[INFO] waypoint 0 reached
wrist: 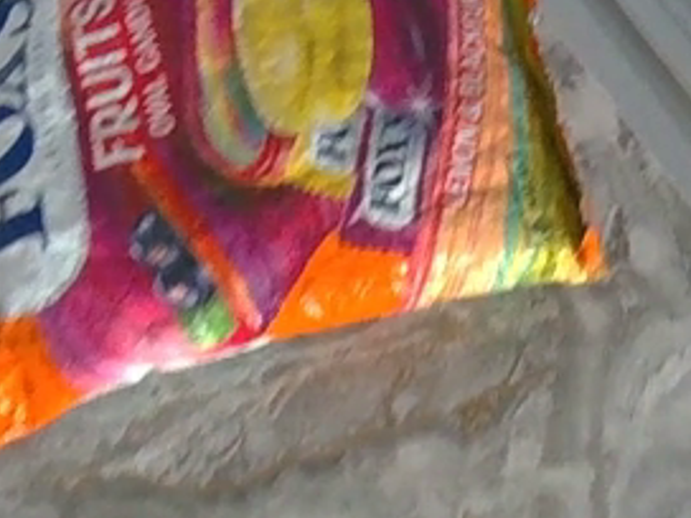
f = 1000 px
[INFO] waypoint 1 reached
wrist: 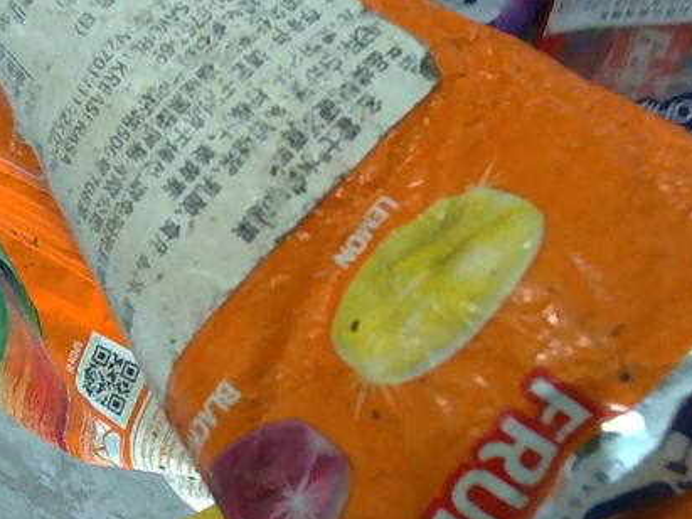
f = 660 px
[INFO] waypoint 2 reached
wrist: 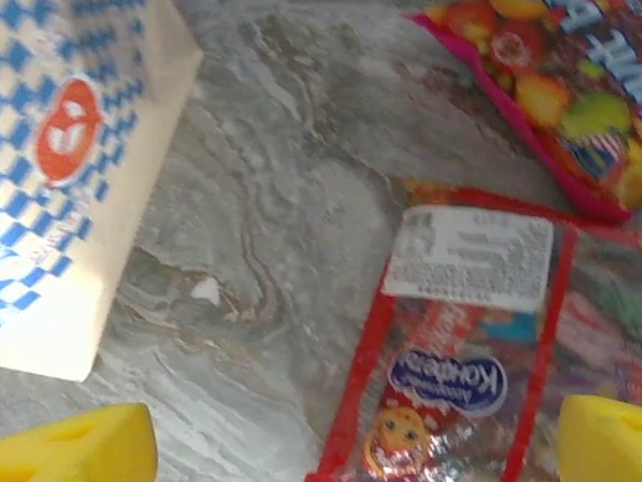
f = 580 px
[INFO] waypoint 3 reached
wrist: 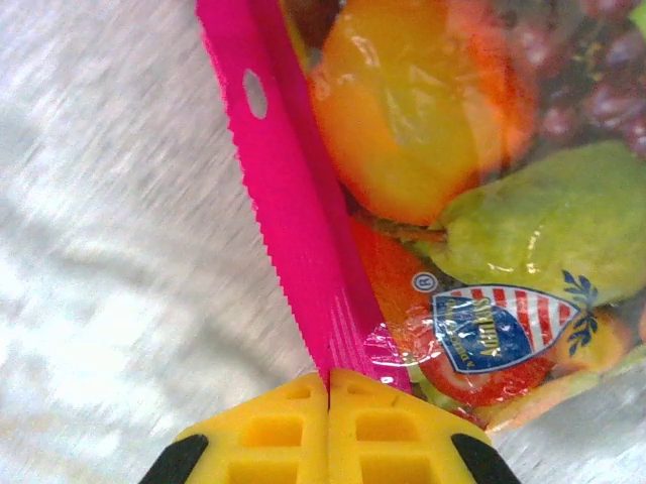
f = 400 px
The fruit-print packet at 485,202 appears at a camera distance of 3.9 inches.
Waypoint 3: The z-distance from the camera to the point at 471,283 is 4.1 inches.
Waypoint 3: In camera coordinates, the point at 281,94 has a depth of 3.6 inches.
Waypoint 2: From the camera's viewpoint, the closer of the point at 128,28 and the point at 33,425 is the point at 128,28.
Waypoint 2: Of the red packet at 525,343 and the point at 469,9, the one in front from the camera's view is the red packet at 525,343.
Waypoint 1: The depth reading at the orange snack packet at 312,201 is 2.3 inches.
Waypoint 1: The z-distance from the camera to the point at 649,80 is 10.6 inches.
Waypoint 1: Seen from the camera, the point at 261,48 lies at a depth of 2.5 inches.
